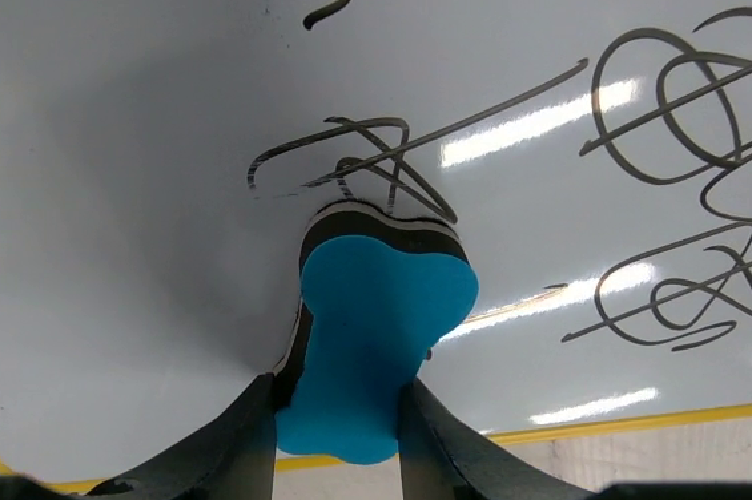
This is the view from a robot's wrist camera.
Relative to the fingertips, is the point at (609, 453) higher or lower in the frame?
Lower.
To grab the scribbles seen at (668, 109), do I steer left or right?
Right.
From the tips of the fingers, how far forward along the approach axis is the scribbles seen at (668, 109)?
1.0in.
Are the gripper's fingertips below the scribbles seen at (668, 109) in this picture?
Yes.
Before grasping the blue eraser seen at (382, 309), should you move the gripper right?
Yes.
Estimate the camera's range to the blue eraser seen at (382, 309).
4.8in.
